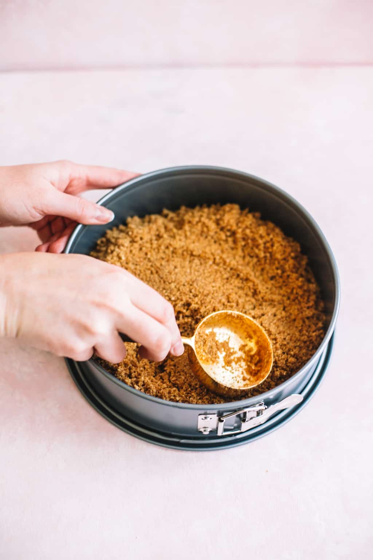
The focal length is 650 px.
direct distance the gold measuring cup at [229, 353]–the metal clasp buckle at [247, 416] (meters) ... 0.06
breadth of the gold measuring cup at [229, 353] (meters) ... 0.07
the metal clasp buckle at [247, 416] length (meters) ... 0.08
